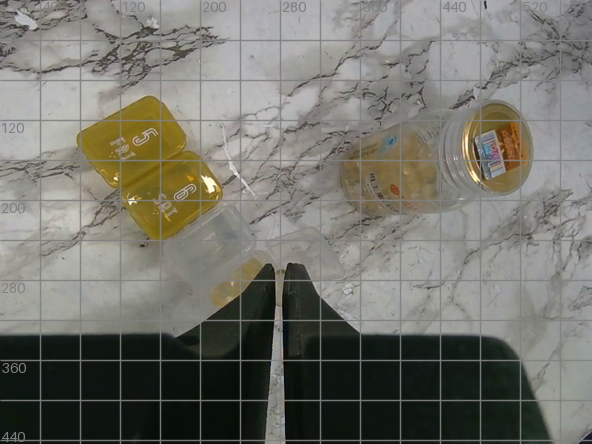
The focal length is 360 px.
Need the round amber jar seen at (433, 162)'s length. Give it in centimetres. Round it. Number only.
10
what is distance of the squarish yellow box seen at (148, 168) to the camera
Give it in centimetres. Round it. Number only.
16
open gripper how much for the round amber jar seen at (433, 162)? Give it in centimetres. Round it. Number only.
5
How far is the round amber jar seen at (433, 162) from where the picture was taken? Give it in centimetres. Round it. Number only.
16
